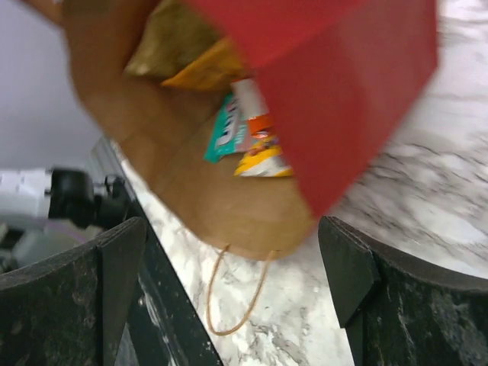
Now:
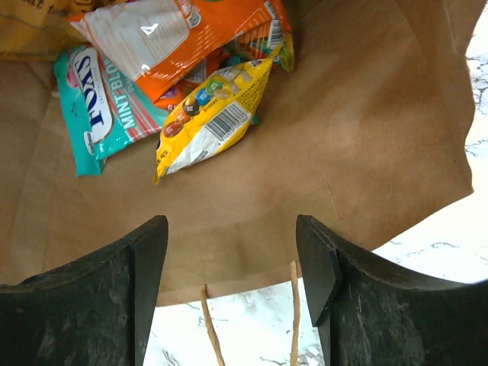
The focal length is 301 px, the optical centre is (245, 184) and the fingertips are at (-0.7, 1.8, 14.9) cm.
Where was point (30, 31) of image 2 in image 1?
[212, 83]
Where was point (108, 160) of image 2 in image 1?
[223, 157]
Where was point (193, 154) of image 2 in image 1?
[259, 170]
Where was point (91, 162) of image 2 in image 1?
[213, 154]
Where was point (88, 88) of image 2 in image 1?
[231, 115]
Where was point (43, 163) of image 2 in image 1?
[192, 145]
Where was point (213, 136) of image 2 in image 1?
[273, 165]
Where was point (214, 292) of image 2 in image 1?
[234, 251]
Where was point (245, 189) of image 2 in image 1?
[280, 203]
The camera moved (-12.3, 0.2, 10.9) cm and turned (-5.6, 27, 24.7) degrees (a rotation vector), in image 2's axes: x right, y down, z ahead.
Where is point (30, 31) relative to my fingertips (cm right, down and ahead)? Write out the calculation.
Match in image 1: (212, 83)
Lens distortion: small
With the camera's turn undone = (212, 83) rotated by (5.6, -27, -24.7) degrees = (-16, 87)
Disparity in y = 87 - 31 = 56 px
Pixels from centre = 87 - 184 = -97 px
Depth = (focal length · move down - pixels from centre · move ahead) / disparity = (301 · 0.2 - (-97) · 10.9) / 56 = (60.2 - (-1057.3)) / 56 = 1117.5 / 56 = 20.0 cm
Right of the camera ≈ -14.5 cm
Down from the camera ≈ -10.3 cm
Offset = (right, down, depth) - fingertips = (-14.5, -10.3, 20.0) - (-0.7, 1.8, 14.9) = (-13.8, -12.1, 5.1) cm
Between the fingers? no
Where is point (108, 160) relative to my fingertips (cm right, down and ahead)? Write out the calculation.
Match in image 1: (223, 157)
Lens distortion: small
With the camera's turn undone = (223, 157) rotated by (5.6, -27, -24.7) degrees = (47, 169)
Disparity in x = 47 - 108 = -61 px
Pixels from centre = 47 - 245 = -198 px
Depth = (focal length · move right - pixels from centre · move ahead) / disparity = (301 · (-12.3) - (-198) · 10.9) / (-61) = (-3702.3 - (-2158.2)) / (-61) = -1544.1 / (-61) = 25.3 cm
Right of the camera = (x - centre x) · depth / focal length = (108 - 245) · 25.3 / 301 = -11.5 cm
Down from the camera = (y - centre y) · depth / focal length = (160 - 184) · 25.3 / 301 = -2.0 cm
Offset = (right, down, depth) - fingertips = (-11.5, -2.0, 25.3) - (-0.7, 1.8, 14.9) = (-10.8, -3.8, 10.4) cm
Between the fingers? no
